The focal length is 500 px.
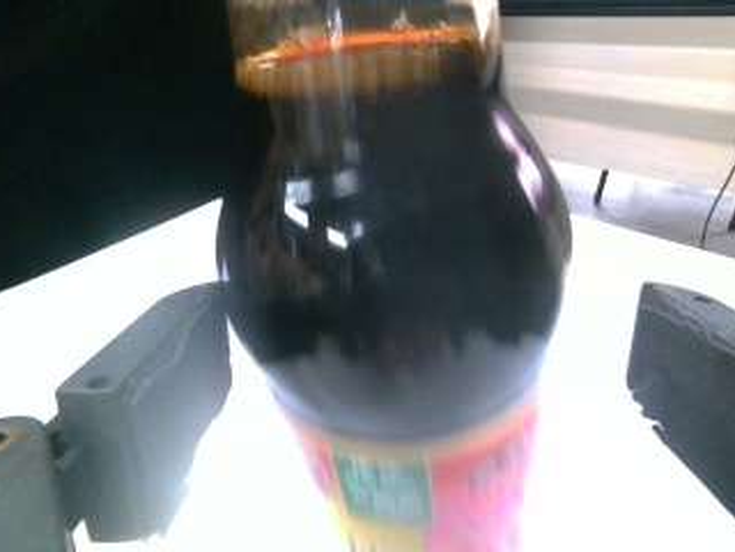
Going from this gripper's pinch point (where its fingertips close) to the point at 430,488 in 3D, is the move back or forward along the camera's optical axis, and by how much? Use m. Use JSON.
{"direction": "back", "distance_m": 0.022}

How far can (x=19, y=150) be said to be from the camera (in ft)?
1.43

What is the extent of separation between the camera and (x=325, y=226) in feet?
0.22

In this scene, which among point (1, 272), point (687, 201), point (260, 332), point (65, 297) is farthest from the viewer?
point (687, 201)

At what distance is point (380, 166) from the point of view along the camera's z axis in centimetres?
7.2

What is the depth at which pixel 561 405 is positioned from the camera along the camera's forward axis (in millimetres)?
243

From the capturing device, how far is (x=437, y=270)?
0.07 m

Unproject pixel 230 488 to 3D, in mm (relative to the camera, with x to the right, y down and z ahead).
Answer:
(-63, 98, 232)

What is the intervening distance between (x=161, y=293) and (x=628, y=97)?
1.29 meters

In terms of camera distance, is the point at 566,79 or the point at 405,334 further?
the point at 566,79

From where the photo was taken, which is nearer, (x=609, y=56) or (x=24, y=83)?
(x=24, y=83)

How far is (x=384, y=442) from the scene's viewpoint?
0.281ft

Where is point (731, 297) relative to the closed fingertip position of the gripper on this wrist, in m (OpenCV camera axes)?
(0.225, 0.006, 0.204)

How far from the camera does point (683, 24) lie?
1.08m

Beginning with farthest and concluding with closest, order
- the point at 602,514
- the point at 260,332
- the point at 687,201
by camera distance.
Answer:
the point at 687,201 → the point at 602,514 → the point at 260,332

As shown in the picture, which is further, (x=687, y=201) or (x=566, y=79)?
(x=687, y=201)

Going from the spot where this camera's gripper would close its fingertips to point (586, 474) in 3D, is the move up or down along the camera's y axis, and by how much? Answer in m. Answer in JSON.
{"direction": "down", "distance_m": 0.077}

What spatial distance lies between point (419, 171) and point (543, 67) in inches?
59.13

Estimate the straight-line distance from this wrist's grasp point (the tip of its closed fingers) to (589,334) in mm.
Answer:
205

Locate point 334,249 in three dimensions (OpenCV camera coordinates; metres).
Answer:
(-0.004, -0.003, 0.066)

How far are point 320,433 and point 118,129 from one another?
0.48 m

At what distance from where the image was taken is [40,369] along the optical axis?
0.33m

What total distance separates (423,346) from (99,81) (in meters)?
0.49

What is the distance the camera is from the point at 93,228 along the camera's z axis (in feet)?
1.59

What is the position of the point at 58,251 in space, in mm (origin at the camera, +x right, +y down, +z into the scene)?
(-288, -23, 472)

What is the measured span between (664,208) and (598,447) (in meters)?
1.56
